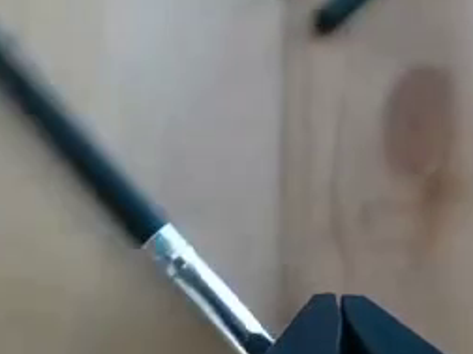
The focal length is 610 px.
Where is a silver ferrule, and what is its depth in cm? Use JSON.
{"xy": [169, 248], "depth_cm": 10.9}
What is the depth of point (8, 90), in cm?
11.0
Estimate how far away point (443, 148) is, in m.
0.125
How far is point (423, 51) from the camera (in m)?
0.130
